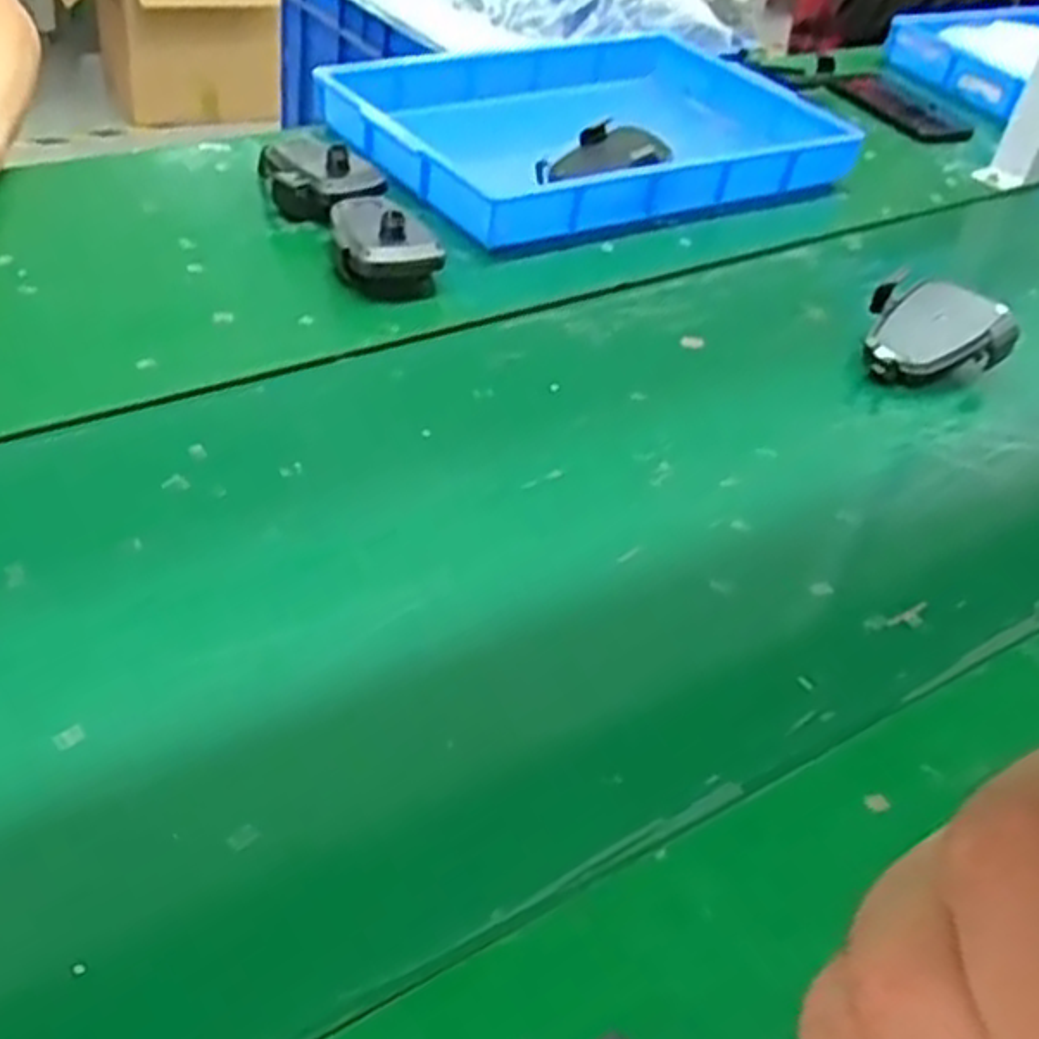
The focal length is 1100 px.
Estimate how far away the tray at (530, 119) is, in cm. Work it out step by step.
Endpoints: (383, 171), (856, 125)
Actual span ≈ 41.1 cm
Apparent span = √((856 - 383)² + (171 - 125)²) = 475 px
Distance = focal length × actual span / apparent span = 1100 × 41.1 / 475 = 95.2 cm
